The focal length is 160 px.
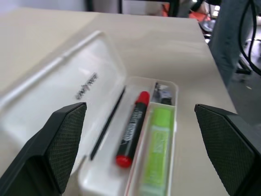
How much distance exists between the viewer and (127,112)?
0.23 m

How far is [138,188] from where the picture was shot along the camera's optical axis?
14.7cm

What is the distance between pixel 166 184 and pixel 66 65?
0.16 metres

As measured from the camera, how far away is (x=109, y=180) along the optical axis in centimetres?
16.1

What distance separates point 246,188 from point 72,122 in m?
0.08

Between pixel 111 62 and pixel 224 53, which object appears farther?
pixel 224 53

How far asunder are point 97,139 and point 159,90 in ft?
0.43

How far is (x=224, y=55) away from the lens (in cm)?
96.6

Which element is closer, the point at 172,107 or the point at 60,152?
the point at 60,152

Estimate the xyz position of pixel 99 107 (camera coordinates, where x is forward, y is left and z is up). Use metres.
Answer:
(0.218, 0.043, -0.012)

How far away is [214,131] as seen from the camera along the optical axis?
80 millimetres

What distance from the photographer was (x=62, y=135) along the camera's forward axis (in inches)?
2.69

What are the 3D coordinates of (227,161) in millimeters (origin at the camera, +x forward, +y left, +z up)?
(69, -42, -28)

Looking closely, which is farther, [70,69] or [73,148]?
[70,69]

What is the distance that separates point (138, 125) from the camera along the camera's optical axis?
0.21m

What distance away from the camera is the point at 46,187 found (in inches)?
2.43

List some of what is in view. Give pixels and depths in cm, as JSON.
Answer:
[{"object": "green marker", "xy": [157, 147], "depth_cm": 17.8}, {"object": "red marker", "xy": [133, 122], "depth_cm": 20.8}]

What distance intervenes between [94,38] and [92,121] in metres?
0.12
